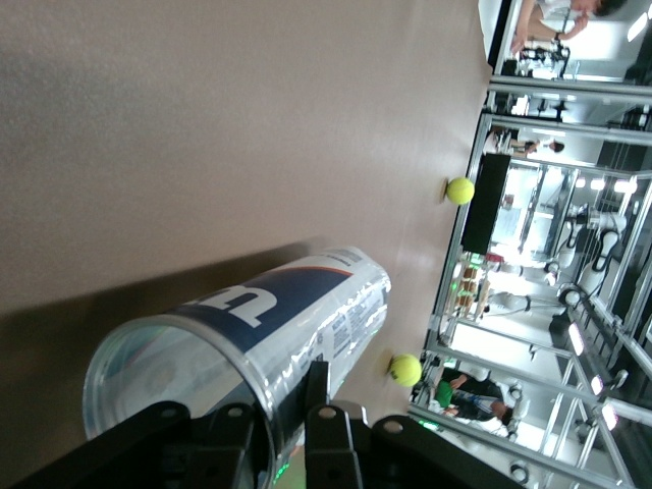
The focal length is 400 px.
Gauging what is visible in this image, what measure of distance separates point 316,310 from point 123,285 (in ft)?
0.26

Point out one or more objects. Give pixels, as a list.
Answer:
- clear can (285, 326)

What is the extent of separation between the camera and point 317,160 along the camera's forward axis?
0.29 metres

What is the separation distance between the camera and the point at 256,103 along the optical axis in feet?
0.67

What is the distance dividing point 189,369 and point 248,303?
0.05m

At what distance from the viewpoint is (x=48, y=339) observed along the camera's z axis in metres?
0.13

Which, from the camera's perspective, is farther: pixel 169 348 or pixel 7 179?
pixel 169 348

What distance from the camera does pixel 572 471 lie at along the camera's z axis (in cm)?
131.1

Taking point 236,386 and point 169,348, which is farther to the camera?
point 236,386

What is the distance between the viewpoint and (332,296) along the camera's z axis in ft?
0.62

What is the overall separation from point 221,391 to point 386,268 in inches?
16.60

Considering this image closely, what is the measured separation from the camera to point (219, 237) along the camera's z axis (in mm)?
204

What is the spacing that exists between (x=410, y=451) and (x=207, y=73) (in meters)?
0.16

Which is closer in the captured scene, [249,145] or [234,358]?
[234,358]

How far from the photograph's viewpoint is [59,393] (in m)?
0.14

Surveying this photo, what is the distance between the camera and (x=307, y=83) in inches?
9.75

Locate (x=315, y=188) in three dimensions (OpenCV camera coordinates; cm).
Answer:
(-1.0, -4.5, 29.6)

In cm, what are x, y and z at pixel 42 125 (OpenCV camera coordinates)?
(-8.4, -3.6, 11.5)
